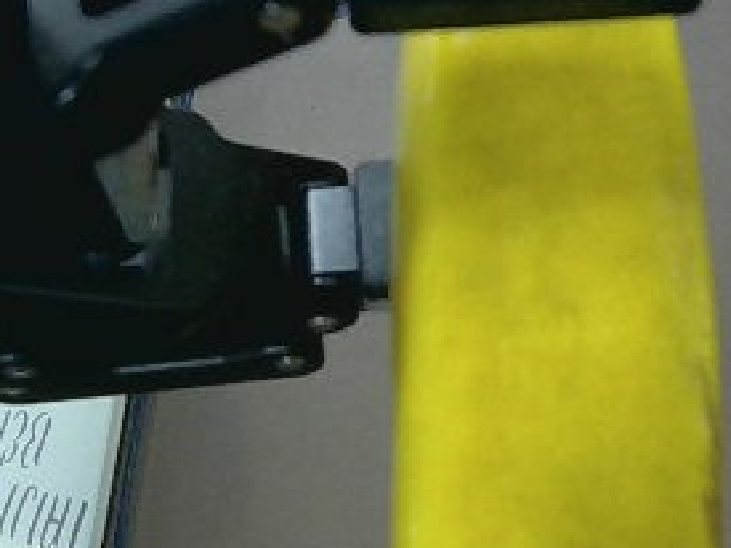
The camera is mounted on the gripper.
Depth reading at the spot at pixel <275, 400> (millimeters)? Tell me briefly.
It's 532 mm away.
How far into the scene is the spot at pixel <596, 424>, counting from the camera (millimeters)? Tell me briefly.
125 mm, roughly.
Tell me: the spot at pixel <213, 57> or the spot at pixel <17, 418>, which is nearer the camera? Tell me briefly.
The spot at pixel <213, 57> is closer to the camera.
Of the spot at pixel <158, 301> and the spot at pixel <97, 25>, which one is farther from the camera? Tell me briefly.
The spot at pixel <158, 301> is farther.
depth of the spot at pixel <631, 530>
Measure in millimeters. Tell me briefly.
123 mm.
